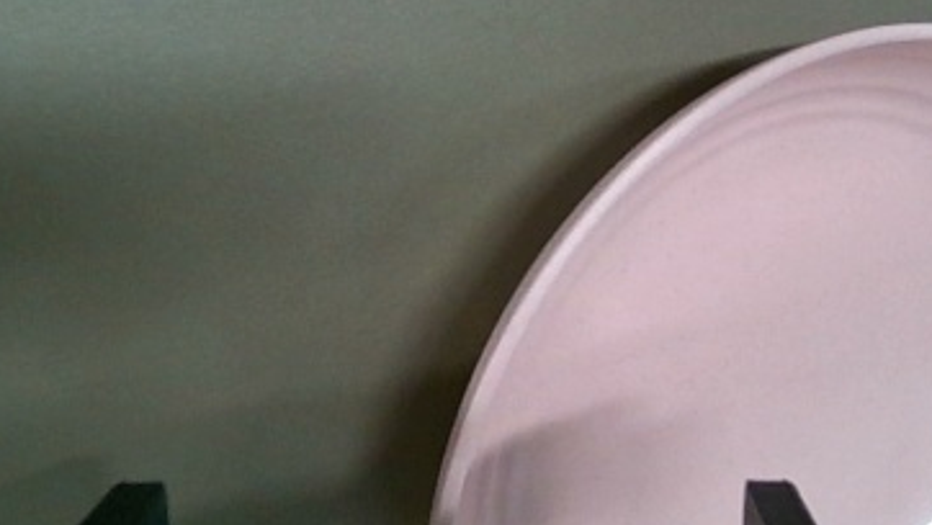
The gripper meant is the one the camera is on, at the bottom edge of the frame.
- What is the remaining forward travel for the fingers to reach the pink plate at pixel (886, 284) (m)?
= 0.060
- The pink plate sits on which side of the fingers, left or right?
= right
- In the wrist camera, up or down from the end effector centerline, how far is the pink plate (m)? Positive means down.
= -0.023
